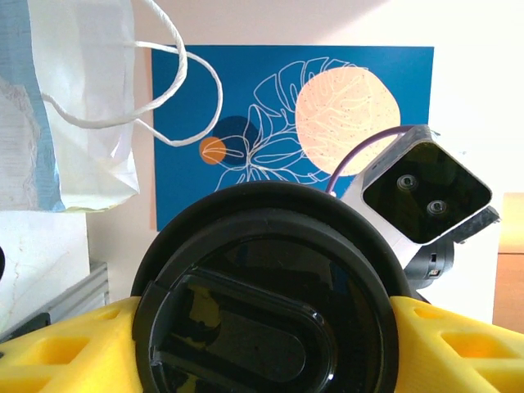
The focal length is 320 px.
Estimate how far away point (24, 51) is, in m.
0.166
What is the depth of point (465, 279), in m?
0.785
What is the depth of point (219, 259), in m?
0.085
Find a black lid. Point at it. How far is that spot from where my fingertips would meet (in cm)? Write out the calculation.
Where the fingertips would meet: pixel (267, 315), depth ≈ 9.4 cm
Black lid: pixel (266, 300), depth ≈ 8.2 cm
Forward = object depth - fingertip depth = 8.2 - 9.4 = -1.2 cm
Right of the fingertips ≈ -0.1 cm
Down from the fingertips ≈ -0.8 cm
Straight-line distance = √(forward² + right² + down²) = √((-1.2)² + (-0.1)² + (-0.8)²) = 1.4 cm
